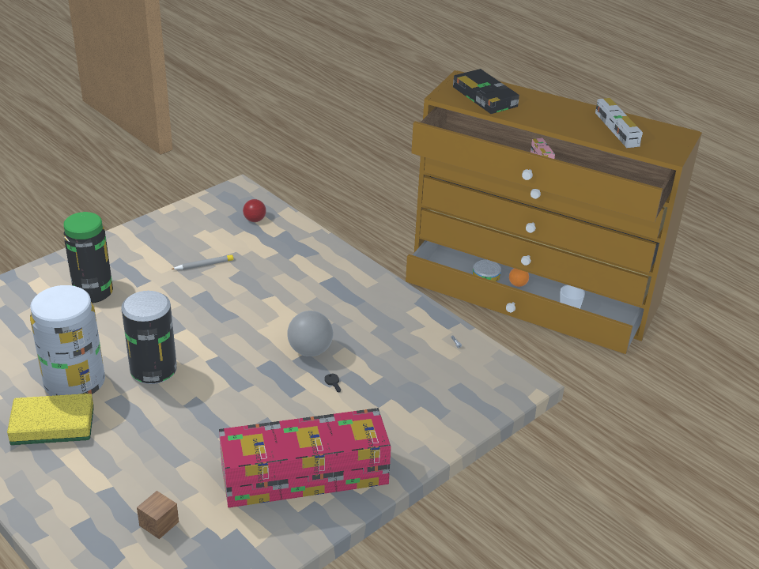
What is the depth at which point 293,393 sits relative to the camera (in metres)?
1.53

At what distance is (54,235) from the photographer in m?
3.42

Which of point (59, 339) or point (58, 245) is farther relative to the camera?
point (58, 245)

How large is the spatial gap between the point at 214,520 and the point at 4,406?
365 mm

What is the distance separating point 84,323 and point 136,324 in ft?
0.22

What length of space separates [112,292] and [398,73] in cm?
289.0

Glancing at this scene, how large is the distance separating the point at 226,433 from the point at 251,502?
0.300ft

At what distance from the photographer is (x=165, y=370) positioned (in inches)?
60.00

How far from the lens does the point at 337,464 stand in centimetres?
135.4

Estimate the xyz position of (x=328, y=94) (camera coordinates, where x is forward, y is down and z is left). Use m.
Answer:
(4.245, -0.743, 0.199)

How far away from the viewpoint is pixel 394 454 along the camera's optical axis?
56.76 inches

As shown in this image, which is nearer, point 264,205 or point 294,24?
point 264,205

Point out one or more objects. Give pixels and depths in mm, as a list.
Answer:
- ball [254, 210]: 1841 mm
- cube [157, 514]: 1301 mm

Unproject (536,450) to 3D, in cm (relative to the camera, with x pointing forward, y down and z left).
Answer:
(273.9, 42.0, -39.6)

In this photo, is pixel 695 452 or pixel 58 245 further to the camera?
pixel 58 245

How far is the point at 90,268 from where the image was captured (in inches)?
64.16

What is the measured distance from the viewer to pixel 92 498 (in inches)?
53.64

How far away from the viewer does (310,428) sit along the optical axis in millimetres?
1375
